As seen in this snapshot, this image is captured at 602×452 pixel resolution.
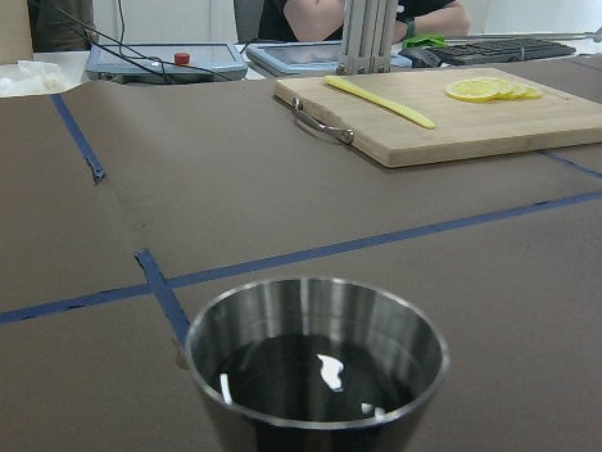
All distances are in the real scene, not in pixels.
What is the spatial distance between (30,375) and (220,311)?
4.94 inches

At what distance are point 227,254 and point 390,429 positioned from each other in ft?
0.745

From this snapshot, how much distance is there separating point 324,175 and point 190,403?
10.74 inches

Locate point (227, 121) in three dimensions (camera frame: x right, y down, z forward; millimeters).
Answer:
(-74, -107, 602)

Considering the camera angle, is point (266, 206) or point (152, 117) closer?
point (266, 206)

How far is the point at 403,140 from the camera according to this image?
1.740ft

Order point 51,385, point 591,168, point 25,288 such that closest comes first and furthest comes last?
point 51,385 → point 25,288 → point 591,168

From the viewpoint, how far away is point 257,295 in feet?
0.666

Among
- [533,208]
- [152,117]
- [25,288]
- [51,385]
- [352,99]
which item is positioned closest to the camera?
[51,385]

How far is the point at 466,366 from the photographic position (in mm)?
298

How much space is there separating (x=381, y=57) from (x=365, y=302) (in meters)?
0.639

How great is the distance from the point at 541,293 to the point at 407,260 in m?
0.079

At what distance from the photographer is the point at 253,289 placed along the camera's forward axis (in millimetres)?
202

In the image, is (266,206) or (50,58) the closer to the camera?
(266,206)

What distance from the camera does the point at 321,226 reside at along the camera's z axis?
1.360 ft

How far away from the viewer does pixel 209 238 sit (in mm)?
387

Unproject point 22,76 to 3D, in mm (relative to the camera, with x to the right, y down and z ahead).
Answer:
(-451, -243, 934)

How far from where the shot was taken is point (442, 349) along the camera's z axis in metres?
0.180

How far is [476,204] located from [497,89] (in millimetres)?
262

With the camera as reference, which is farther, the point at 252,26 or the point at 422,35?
the point at 252,26

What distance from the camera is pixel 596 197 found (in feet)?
1.634

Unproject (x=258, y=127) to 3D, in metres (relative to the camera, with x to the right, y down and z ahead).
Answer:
(-0.042, -0.097, 0.588)

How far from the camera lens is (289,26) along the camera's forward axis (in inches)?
61.59
